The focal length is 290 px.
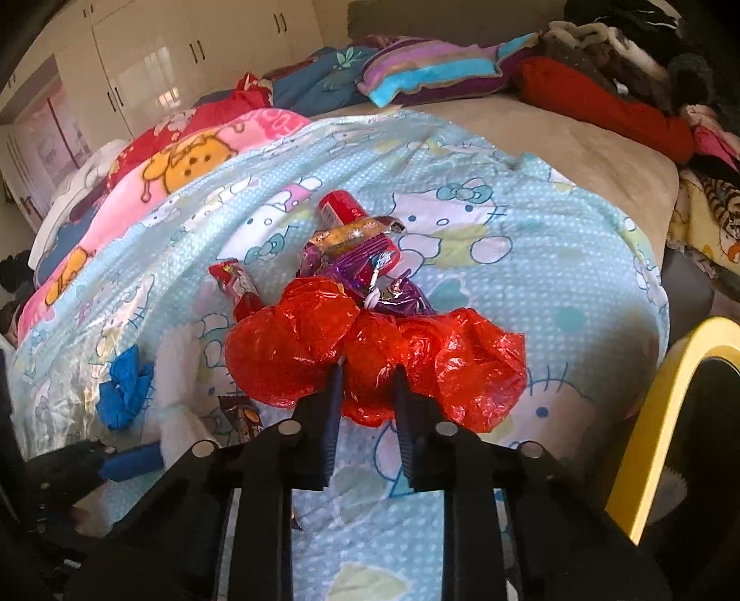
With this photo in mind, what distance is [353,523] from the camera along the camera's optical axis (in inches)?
3.92

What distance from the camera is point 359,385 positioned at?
0.116 meters

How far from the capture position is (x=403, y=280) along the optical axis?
0.580ft

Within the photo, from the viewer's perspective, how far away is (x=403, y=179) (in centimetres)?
26.6

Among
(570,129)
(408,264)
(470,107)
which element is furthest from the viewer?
(470,107)

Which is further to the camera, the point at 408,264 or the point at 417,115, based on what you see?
the point at 417,115

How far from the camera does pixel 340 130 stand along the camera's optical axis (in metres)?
0.417

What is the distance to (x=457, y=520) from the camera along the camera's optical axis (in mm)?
45

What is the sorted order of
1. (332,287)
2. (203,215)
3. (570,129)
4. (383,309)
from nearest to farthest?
1. (332,287)
2. (383,309)
3. (203,215)
4. (570,129)

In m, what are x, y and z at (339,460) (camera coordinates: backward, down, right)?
(-0.121, 0.077, -0.014)

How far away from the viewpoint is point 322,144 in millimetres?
374

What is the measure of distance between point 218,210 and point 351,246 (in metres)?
0.219

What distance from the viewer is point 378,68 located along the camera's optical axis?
0.491 m

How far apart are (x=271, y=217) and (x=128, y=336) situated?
0.198m

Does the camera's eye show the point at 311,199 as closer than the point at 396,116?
Yes

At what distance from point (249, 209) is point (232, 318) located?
0.162m

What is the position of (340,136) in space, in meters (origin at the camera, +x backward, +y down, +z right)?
(-0.392, -0.257, -0.046)

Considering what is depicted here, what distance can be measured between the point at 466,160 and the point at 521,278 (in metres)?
0.172

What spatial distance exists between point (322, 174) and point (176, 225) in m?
0.241

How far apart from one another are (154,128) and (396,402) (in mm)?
994

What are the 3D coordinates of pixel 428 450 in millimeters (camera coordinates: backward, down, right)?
(-71, 42, 17)

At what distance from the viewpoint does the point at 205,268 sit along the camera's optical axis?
24.9cm

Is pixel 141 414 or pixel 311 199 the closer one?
pixel 141 414
